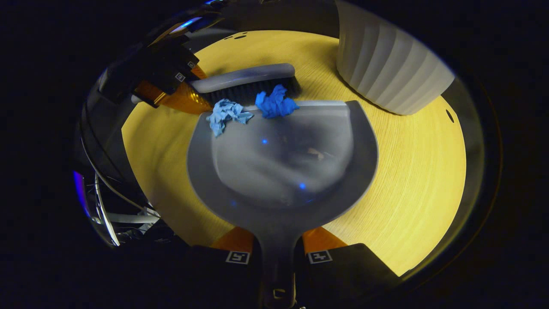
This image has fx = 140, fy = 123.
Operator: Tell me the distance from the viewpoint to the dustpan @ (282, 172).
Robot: I'd say 5.8 in.
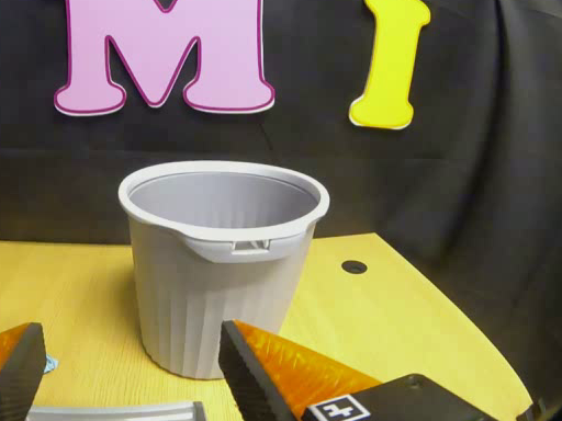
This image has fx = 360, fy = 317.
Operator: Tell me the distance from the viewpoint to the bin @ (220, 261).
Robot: I'd say 10.3 in.
